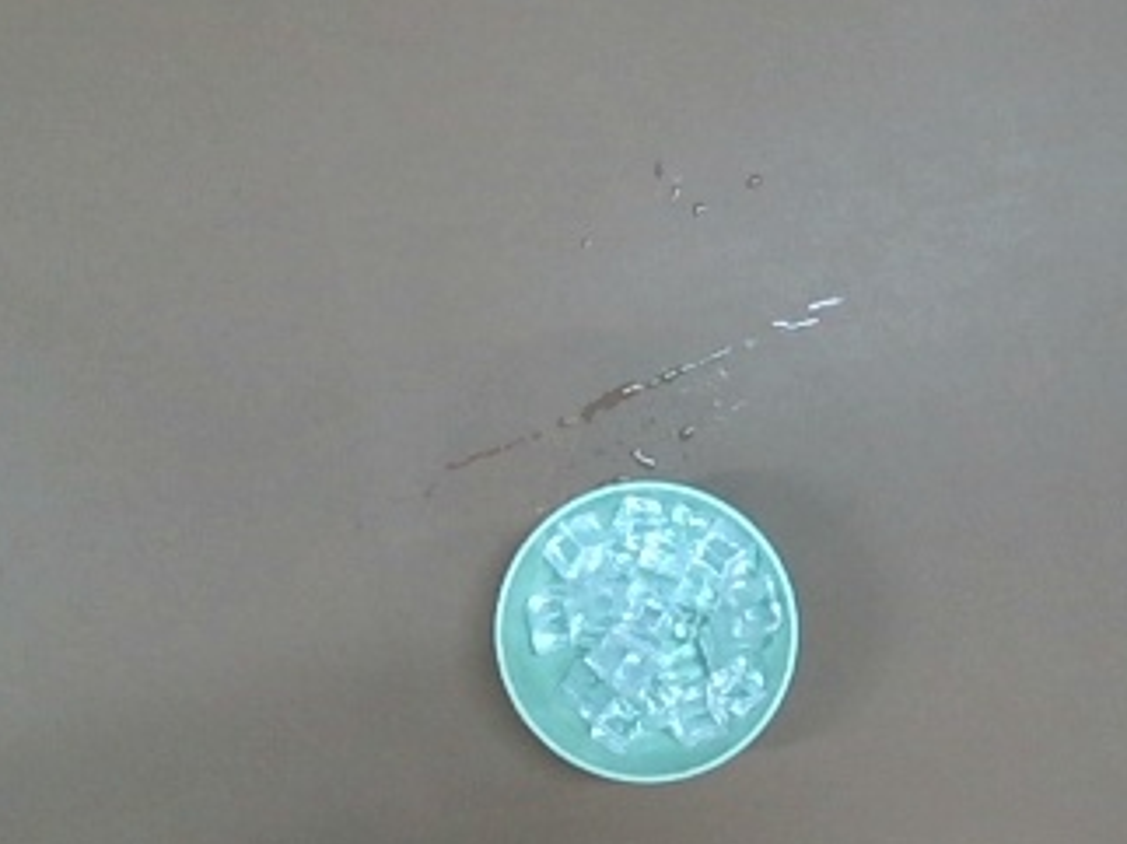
Question: The ice at (649, 628) width?
a. 11.4 centimetres b. 5.9 centimetres
Answer: a. 11.4 centimetres

Question: How far does the camera sit from the ice at (649, 628)?
a. 61.7 centimetres b. 36.9 centimetres c. 103.1 centimetres d. 172.4 centimetres
Answer: a. 61.7 centimetres

